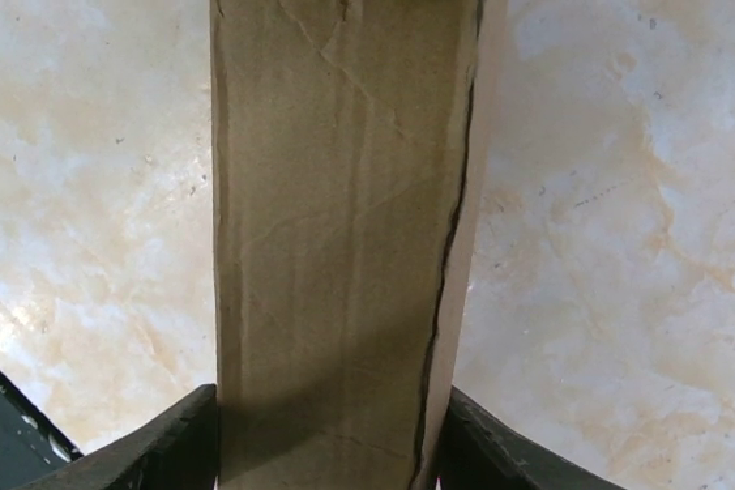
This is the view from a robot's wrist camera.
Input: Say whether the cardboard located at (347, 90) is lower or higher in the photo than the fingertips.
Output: higher
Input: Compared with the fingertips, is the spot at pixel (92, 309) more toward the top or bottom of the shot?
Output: top
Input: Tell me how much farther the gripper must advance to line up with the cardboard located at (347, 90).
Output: 1.9 centimeters
